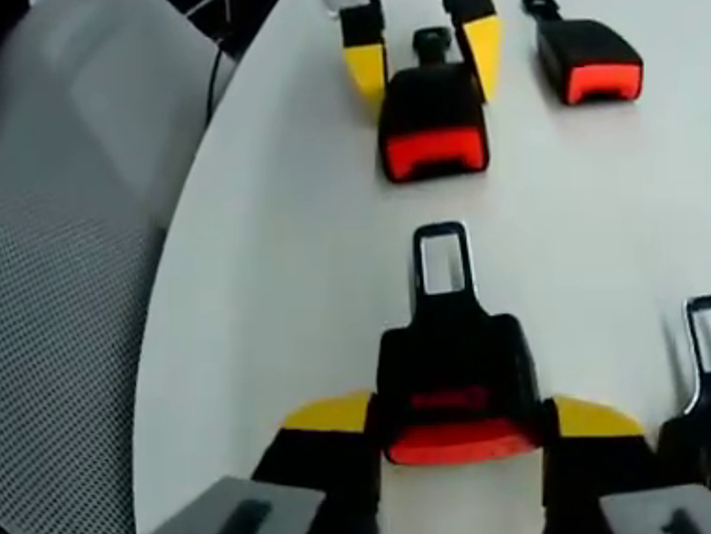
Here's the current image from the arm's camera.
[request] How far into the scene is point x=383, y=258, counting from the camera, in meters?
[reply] ~0.174 m.
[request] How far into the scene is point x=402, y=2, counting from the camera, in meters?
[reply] ~0.308 m.
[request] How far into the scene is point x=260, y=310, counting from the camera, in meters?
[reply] ~0.183 m.
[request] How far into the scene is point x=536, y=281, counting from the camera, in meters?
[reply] ~0.144 m.
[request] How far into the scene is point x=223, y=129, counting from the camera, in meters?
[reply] ~0.279 m.
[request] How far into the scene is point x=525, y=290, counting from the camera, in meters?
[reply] ~0.144 m.
